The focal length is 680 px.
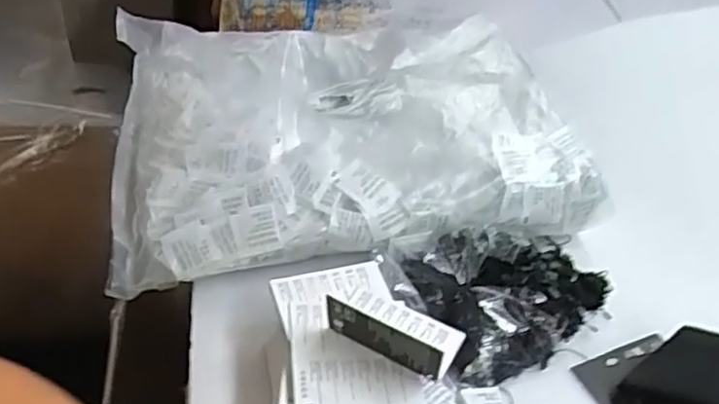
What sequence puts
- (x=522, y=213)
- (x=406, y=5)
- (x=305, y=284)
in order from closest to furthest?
(x=305, y=284) → (x=522, y=213) → (x=406, y=5)

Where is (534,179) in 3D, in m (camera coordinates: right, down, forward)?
(0.162, -0.020, 0.641)

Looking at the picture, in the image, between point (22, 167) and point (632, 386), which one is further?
point (22, 167)

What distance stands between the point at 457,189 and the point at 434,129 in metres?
0.075

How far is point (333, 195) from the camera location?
0.595m

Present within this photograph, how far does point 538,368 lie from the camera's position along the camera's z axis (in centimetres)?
56.9

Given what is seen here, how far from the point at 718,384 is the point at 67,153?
839 mm

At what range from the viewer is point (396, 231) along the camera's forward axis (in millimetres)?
603

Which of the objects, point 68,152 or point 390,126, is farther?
point 68,152

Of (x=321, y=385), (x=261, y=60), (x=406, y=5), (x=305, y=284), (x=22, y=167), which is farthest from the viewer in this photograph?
(x=406, y=5)

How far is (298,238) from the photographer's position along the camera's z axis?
1.885 feet

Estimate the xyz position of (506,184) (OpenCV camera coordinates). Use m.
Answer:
(0.135, -0.016, 0.635)

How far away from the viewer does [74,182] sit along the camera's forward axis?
3.533 feet

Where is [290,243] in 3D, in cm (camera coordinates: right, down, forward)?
(-6.0, 3.6, 57.7)

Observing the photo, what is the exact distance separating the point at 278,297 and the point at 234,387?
0.261ft

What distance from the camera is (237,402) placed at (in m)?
0.515

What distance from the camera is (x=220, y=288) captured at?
574 millimetres

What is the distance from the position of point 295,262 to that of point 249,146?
11.2 cm

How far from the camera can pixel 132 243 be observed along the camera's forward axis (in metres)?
0.585

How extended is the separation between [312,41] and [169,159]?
0.840ft

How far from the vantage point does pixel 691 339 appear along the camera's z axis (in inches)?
22.32

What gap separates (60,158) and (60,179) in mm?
125

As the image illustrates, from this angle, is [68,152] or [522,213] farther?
[68,152]
